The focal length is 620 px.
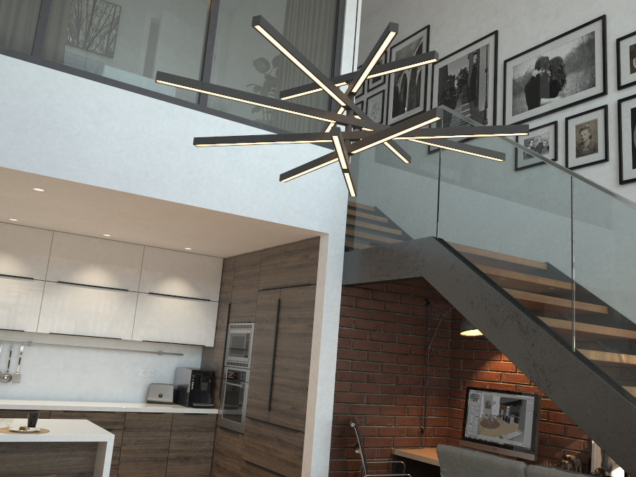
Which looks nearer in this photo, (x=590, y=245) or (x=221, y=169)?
(x=590, y=245)

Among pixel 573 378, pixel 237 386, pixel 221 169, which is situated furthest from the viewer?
pixel 237 386

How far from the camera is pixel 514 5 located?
5533mm

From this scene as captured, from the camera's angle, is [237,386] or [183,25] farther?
[237,386]

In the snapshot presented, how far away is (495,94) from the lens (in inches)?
218

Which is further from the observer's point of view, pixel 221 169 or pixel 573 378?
pixel 221 169

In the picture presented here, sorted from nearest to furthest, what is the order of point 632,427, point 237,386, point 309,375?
point 632,427, point 309,375, point 237,386

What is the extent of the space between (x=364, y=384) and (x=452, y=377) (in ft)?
3.07

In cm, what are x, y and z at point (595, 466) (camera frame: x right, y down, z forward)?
(185, 153, 416)

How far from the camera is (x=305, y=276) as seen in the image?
17.0ft

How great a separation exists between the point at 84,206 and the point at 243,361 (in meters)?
2.12

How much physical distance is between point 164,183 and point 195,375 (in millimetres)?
2627

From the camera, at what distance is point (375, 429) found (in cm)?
499

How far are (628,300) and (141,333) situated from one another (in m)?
4.60

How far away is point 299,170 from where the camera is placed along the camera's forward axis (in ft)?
7.11

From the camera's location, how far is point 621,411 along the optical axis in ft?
9.35

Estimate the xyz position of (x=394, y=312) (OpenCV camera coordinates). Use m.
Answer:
(0.65, 0.62, 5.24)

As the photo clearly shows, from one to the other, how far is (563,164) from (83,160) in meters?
3.51

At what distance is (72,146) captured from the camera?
401 centimetres

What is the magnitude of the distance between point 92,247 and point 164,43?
7.86ft

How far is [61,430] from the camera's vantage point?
156 inches

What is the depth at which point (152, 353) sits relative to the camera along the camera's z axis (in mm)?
6473

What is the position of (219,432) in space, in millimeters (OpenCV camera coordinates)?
(-957, 1886, 6084)
